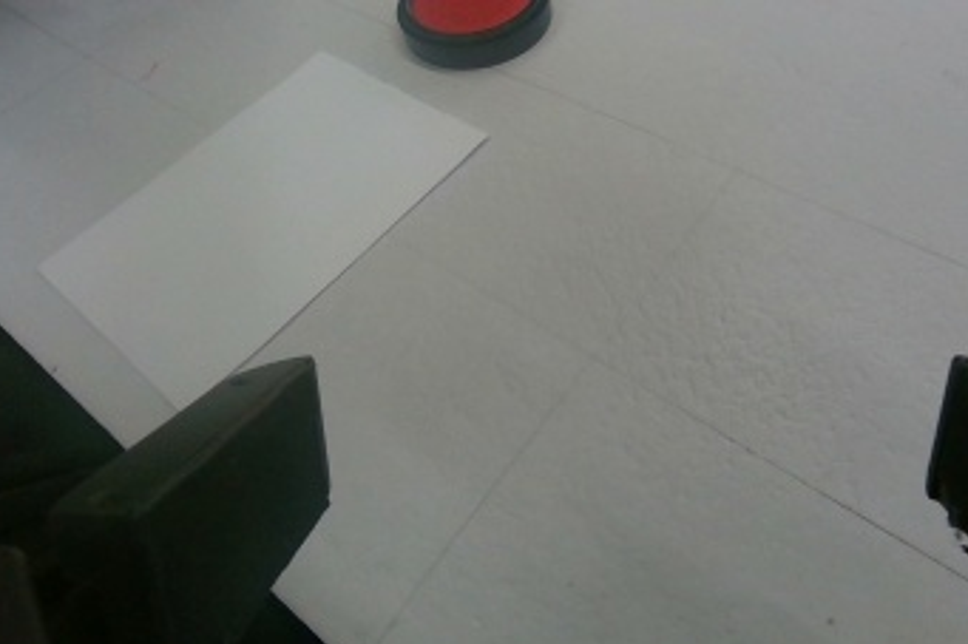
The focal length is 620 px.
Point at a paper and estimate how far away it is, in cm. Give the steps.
Pixel: (191, 273)
Endpoints: (110, 341), (397, 91)
Size in pixels = √((397 − 110)² + (341 − 91)²) = 381 px
Physical size ≈ 14.7 cm
Depth = focal length × physical size / size in pixels = 620 × 14.7 / 381 = 23.9 cm
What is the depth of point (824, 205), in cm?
21.5
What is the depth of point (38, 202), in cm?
25.3
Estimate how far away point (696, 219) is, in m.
0.217
